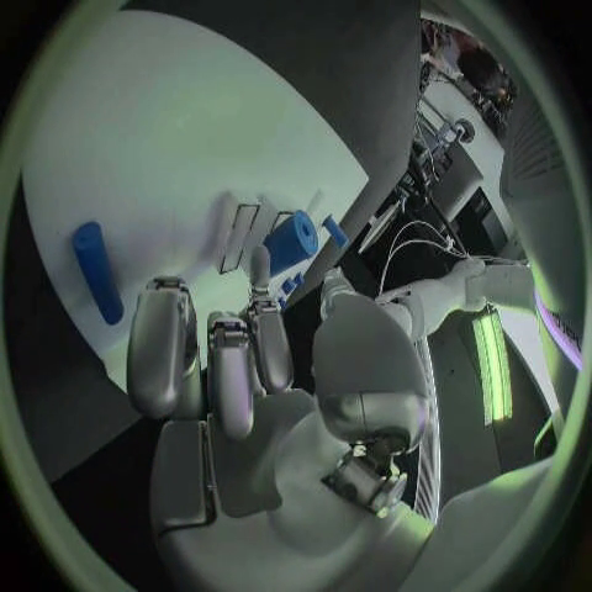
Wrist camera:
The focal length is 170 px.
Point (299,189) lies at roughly 15.1 centimeters from the camera.
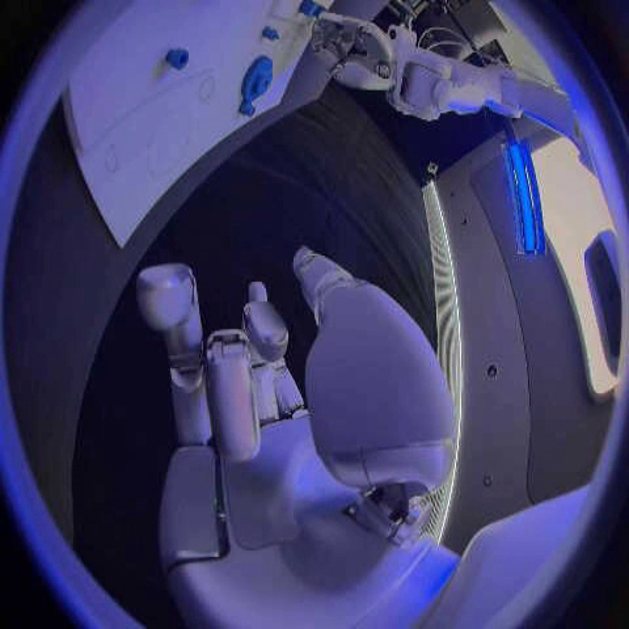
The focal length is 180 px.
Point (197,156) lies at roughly 18.1 centimeters from the camera.
